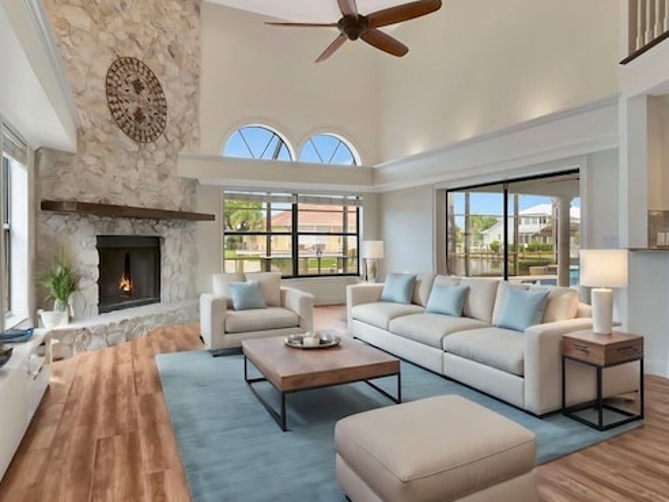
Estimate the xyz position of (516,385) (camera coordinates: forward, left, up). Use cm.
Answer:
(323, -134, -100)

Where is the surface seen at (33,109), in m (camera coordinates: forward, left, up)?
(3.80, 2.70, 1.27)

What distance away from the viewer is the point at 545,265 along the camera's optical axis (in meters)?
6.08

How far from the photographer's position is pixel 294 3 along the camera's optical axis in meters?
7.33

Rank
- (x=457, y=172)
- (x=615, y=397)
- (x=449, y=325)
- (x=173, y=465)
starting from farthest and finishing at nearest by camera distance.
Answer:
1. (x=457, y=172)
2. (x=449, y=325)
3. (x=615, y=397)
4. (x=173, y=465)

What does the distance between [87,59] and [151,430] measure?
480 centimetres

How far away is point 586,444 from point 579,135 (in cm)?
354

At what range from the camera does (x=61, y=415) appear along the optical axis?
126 inches

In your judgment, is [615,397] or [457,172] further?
[457,172]

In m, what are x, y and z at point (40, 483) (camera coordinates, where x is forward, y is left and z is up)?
(2.32, 1.60, -1.26)

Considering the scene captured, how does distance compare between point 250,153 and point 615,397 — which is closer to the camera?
point 615,397

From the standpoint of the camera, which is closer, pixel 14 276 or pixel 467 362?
pixel 467 362

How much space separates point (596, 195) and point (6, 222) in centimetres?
648

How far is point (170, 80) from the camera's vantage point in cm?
665

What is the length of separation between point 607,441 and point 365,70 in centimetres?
776

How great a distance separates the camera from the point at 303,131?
26.9 ft

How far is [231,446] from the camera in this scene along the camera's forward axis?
2733 millimetres

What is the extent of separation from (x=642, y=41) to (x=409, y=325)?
347 centimetres

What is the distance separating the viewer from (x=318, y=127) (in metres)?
8.34

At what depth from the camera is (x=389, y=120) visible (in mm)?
8482

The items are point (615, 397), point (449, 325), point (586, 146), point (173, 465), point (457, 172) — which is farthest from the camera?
point (457, 172)

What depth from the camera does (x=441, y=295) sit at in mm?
4699

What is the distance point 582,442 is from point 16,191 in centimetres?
582
